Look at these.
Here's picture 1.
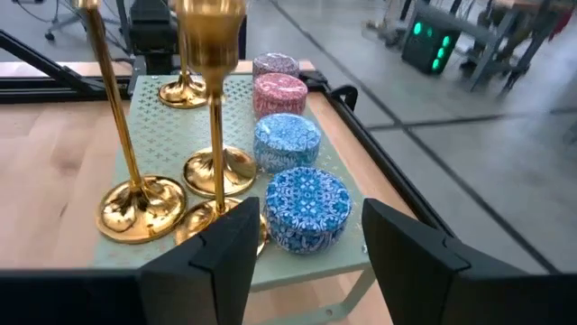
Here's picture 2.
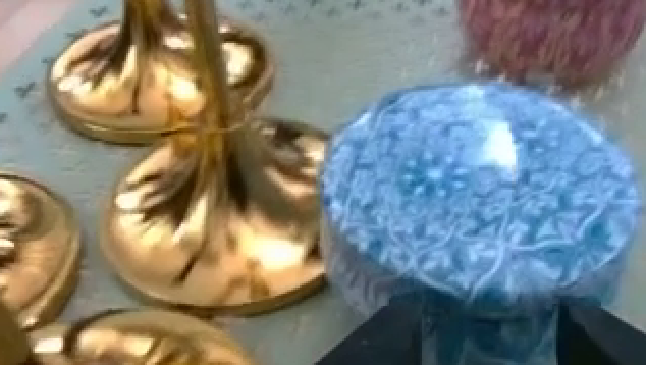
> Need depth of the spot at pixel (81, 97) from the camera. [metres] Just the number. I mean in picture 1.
0.564
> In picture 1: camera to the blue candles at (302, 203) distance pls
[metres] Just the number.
0.201
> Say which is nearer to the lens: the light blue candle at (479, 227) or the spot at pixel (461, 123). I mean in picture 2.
light blue candle at (479, 227)
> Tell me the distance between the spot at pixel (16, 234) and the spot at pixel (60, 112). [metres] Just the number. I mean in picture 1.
0.276
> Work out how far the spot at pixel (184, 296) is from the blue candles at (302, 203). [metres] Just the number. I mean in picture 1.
0.157
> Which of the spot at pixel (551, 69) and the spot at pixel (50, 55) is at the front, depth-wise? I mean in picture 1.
spot at pixel (50, 55)
